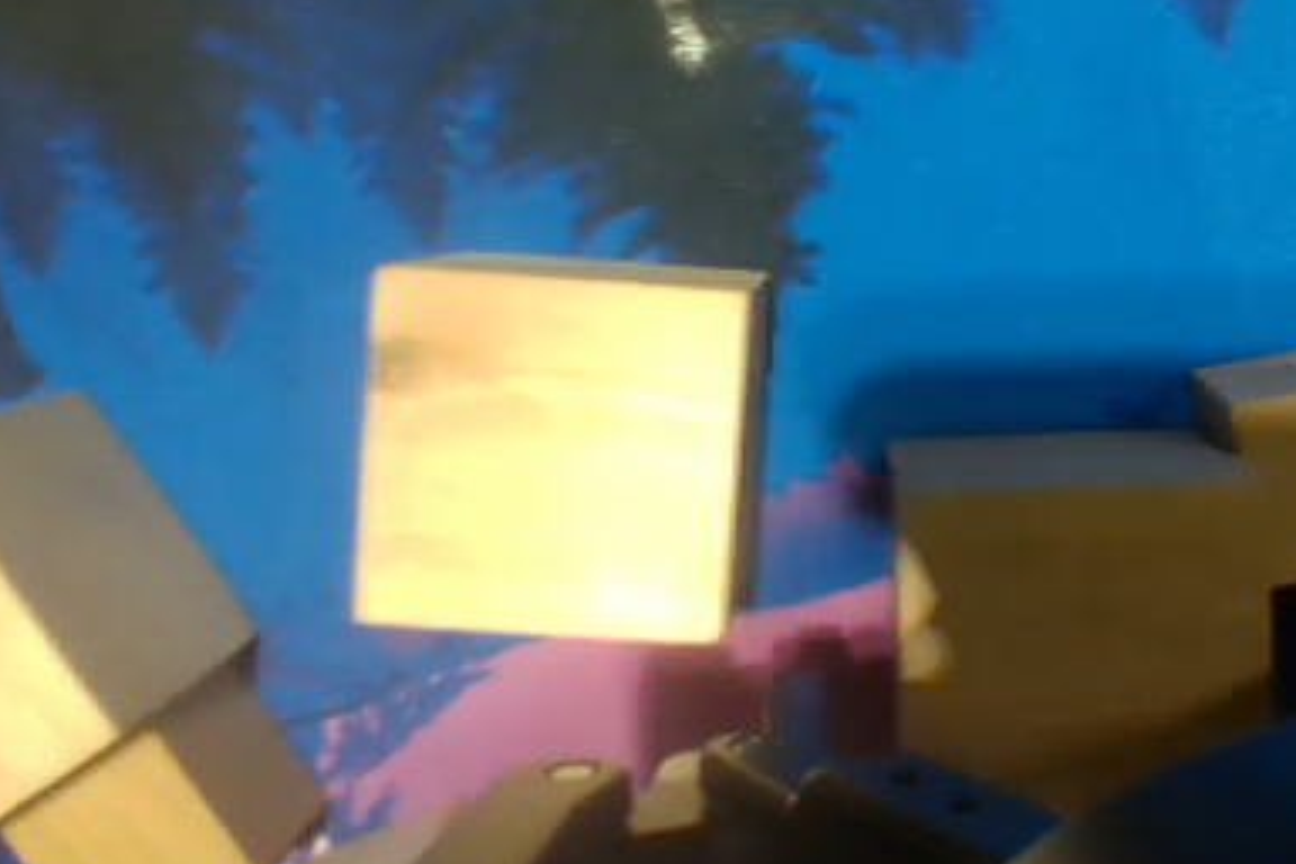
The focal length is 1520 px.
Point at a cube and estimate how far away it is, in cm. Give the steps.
Location: (565, 396)
Edge pixels: (551, 632), (573, 261)
Apparent size = √((573 − 551)² + (632 − 261)²) = 372 px
Real size ≈ 5.0 cm
Depth = focal length × real size / apparent size = 1520 × 5.0 / 372 = 20.4 cm
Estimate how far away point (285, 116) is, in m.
0.248
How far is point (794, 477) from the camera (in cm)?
25.3
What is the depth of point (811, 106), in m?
0.247
